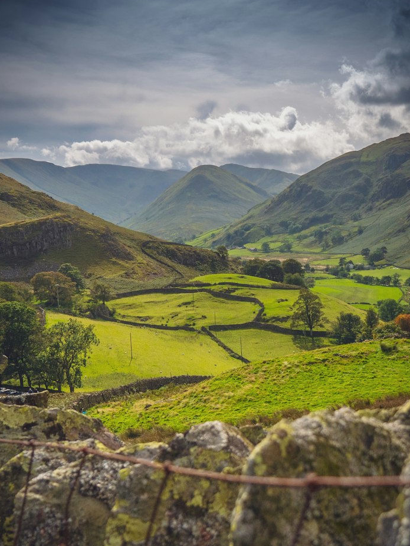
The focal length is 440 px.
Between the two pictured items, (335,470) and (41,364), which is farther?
(41,364)

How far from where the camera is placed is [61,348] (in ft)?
221

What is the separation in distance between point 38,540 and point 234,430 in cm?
436

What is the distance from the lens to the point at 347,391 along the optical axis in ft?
116

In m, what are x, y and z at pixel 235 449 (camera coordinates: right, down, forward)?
(0.58, 3.46, 8.39)

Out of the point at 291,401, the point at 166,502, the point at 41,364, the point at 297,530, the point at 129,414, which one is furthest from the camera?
the point at 41,364

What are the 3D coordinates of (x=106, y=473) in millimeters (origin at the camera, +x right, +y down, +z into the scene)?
(-2051, 4193, 8884)

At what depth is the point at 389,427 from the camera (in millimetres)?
6567

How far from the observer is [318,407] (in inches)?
1305

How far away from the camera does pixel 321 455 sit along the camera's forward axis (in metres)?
5.63

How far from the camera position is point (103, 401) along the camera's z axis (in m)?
53.5

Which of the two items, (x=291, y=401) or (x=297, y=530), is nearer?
(x=297, y=530)

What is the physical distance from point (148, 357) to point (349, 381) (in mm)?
46917

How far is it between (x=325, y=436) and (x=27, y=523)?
20.6ft

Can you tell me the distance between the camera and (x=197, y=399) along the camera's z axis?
143 feet

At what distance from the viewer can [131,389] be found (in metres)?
58.1

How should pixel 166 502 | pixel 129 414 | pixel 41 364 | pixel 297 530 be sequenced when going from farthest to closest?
pixel 41 364 > pixel 129 414 > pixel 166 502 > pixel 297 530

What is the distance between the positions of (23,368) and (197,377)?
27.7m

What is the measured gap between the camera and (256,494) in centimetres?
517

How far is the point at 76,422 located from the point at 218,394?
3163 centimetres

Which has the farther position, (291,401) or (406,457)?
(291,401)

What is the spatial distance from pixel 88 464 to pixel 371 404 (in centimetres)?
2425

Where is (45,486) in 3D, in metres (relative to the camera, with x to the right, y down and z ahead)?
(-3.26, 4.37, 8.67)
